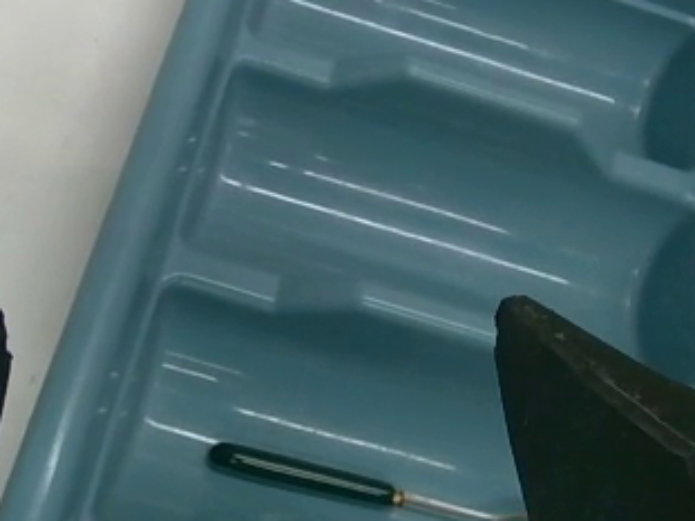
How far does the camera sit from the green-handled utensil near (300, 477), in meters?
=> approximately 0.393 meters
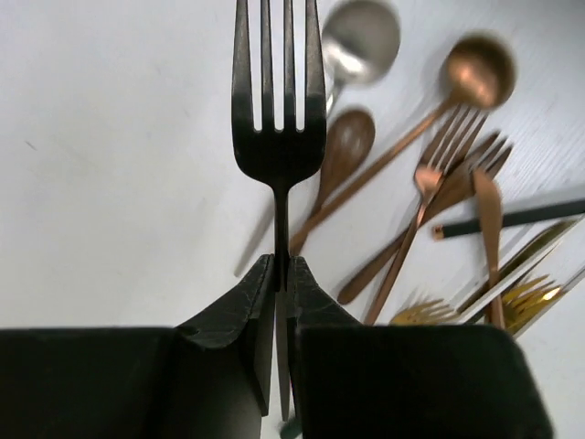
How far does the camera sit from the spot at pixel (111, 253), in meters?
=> approximately 0.300 meters
